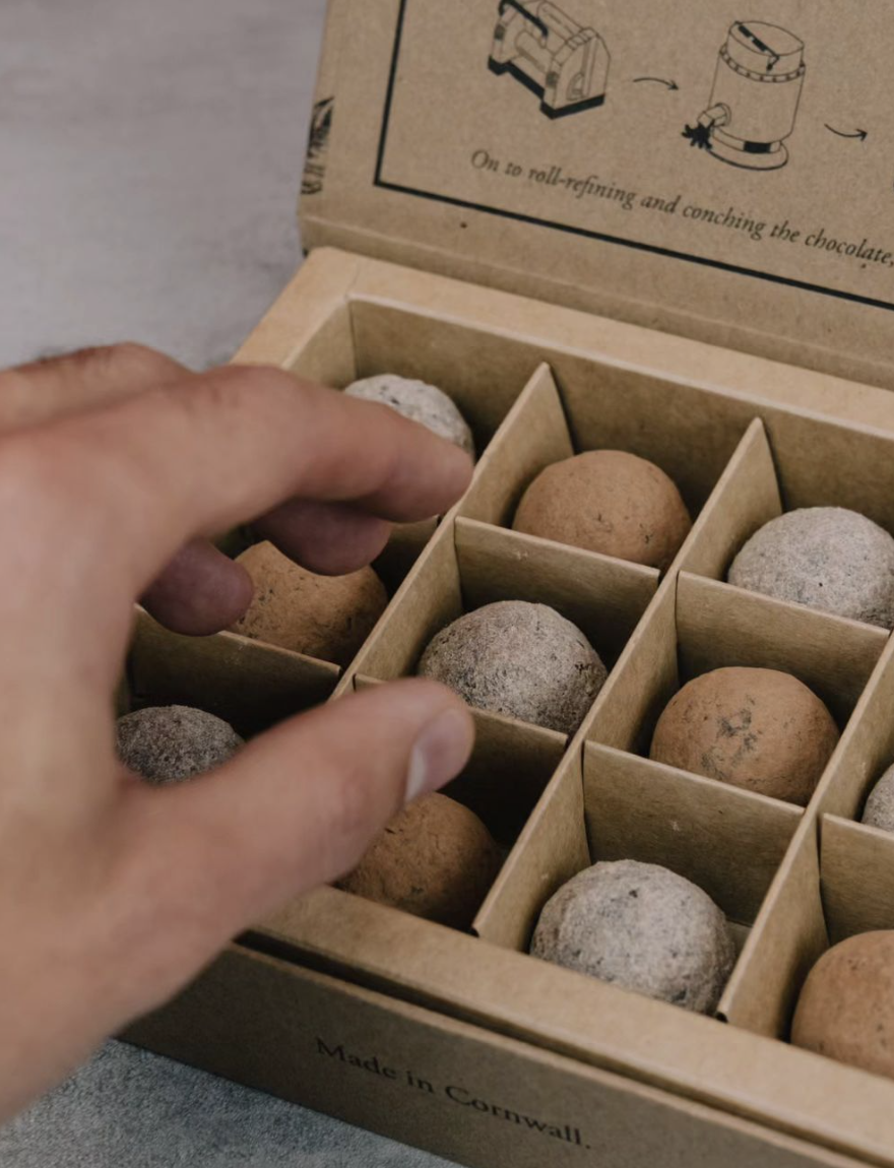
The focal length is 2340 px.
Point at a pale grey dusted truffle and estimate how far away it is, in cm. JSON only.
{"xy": [640, 934], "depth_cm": 31.9}
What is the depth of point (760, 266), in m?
0.396
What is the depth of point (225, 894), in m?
0.247
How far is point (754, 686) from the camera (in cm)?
35.2
